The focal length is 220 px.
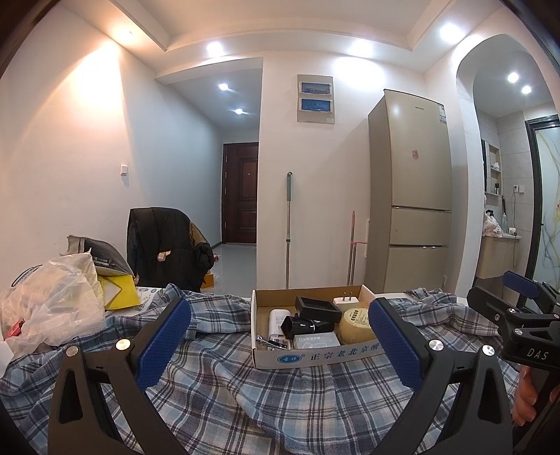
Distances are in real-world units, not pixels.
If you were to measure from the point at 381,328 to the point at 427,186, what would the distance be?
1.45 metres

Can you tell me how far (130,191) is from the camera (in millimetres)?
1684

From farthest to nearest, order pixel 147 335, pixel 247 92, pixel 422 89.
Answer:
pixel 247 92 > pixel 422 89 > pixel 147 335

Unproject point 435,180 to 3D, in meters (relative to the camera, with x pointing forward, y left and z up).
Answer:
(1.129, -1.046, 0.372)

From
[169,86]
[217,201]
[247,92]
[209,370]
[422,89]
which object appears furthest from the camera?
[217,201]

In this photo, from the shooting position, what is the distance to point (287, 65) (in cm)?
153.1

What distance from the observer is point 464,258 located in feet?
4.11

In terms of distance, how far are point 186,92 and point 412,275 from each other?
3.27 metres

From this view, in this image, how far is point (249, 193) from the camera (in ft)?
14.22

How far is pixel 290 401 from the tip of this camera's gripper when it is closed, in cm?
17.2

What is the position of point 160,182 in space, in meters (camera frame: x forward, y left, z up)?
(2.199, 1.409, 0.633)

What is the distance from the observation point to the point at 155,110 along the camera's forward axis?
1822mm

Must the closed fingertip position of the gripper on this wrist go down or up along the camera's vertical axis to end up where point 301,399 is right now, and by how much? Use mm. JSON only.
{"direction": "down", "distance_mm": 157}

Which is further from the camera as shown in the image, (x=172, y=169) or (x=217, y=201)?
(x=217, y=201)

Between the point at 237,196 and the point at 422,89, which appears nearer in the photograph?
the point at 422,89

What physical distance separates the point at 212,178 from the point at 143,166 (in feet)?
6.82

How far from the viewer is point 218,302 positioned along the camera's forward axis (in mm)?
387

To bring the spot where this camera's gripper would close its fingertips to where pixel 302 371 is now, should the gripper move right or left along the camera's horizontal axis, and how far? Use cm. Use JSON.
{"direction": "right", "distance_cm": 3.1}

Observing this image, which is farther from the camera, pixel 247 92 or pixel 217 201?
pixel 217 201

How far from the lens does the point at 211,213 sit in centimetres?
392.9

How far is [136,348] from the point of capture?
62 mm

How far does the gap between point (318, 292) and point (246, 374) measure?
238 millimetres

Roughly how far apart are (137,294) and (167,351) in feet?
1.27

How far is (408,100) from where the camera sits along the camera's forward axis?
3.468ft

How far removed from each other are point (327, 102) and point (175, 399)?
2004mm

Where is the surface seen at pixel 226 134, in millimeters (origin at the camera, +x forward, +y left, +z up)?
(4168, 1143, 2179)

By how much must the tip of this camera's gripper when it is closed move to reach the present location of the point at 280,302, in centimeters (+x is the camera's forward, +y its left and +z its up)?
(29.6, -0.2, -10.1)
